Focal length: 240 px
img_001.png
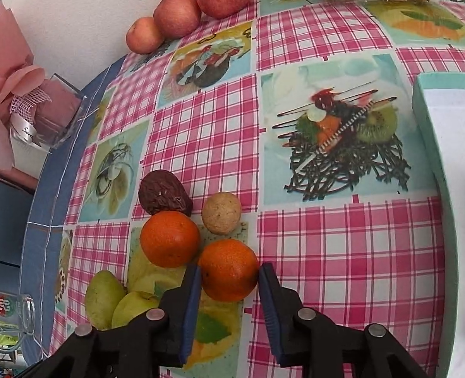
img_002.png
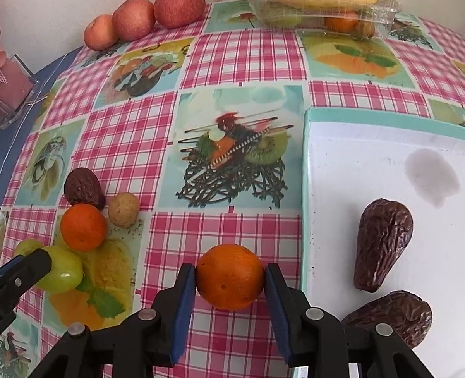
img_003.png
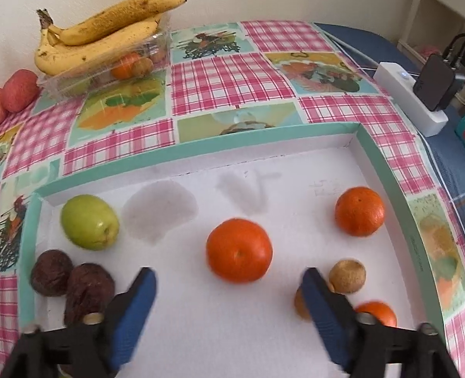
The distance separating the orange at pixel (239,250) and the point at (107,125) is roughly 19.1 cm.
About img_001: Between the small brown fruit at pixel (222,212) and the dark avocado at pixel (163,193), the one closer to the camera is the small brown fruit.
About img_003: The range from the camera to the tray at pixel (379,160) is 16.2 cm.
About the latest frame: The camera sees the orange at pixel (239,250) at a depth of 12.6 cm.
